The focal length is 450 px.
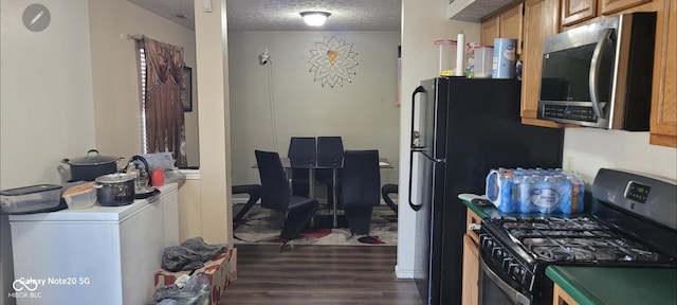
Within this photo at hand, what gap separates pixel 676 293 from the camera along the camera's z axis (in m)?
1.28

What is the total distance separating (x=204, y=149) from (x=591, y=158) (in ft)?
8.16

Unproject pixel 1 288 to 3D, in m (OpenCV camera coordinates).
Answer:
(-1.68, 0.68, 2.23)

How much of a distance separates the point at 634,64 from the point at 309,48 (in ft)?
15.6

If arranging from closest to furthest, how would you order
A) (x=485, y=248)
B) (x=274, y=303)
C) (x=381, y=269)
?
(x=485, y=248), (x=274, y=303), (x=381, y=269)

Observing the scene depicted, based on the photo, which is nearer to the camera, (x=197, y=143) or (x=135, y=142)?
(x=135, y=142)

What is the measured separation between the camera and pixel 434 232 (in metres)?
2.68

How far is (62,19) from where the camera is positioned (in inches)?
106

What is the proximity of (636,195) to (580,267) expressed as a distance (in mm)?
486

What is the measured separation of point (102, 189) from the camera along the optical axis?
2.35 metres

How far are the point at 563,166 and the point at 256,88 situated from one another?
14.0ft

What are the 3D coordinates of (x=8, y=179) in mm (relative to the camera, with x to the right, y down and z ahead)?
(-1645, 135, 2238)

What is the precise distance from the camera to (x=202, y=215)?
133 inches

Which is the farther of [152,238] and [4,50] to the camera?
[152,238]

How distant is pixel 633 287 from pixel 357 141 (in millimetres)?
4792

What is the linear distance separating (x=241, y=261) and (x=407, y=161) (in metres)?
1.69

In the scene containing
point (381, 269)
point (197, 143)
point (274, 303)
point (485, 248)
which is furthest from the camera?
point (197, 143)

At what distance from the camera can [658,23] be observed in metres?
1.42

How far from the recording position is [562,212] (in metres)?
2.12

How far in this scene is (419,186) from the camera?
315 centimetres

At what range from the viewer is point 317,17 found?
176 inches

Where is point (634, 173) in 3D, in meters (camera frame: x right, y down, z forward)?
(1.17, 0.08, 1.77)

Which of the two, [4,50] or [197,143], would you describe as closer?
[4,50]
